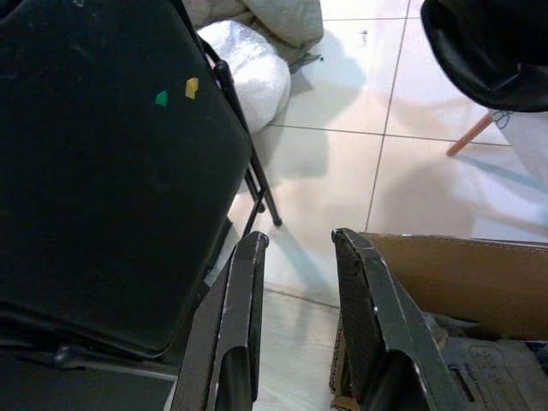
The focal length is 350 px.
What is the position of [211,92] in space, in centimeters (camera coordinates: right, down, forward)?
(-8.8, -15.0, 47.5)

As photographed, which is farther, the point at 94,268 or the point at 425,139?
the point at 425,139

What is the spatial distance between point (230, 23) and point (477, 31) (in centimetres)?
65.4

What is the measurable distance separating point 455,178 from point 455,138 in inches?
5.13

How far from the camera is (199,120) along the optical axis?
1.511 ft

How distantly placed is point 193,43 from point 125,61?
0.117 m

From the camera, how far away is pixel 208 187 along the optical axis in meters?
0.494

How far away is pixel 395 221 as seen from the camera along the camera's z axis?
33.96 inches

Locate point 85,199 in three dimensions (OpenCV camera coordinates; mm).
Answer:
(-179, -3, 327)

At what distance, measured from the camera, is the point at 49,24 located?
0.283 metres

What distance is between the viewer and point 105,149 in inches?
13.38

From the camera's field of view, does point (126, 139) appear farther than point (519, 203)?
No

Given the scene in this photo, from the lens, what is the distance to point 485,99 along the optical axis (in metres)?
0.500

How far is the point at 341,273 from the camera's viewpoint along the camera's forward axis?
98 millimetres

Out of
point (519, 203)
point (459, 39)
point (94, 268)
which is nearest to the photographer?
point (94, 268)

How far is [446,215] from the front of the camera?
0.847 m

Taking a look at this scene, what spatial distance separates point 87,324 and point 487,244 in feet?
1.360

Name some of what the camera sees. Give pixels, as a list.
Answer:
- black folding chair [103, 171]
